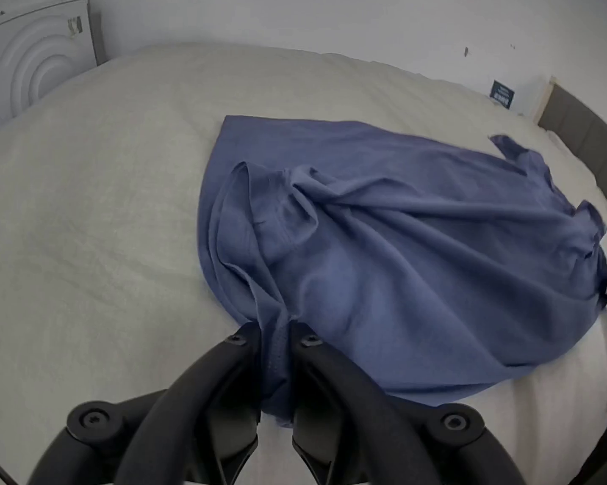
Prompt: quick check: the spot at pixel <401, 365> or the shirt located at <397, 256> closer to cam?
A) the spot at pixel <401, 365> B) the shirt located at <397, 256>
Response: A) the spot at pixel <401, 365>

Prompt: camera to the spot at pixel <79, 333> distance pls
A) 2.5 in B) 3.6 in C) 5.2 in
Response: B) 3.6 in

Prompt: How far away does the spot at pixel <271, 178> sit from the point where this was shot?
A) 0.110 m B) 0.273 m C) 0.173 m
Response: C) 0.173 m

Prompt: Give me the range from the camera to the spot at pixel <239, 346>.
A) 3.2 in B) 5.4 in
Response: A) 3.2 in

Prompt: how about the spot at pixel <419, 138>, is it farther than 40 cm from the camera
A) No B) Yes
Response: A) No

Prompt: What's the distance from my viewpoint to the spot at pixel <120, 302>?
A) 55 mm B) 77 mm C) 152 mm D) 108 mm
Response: D) 108 mm

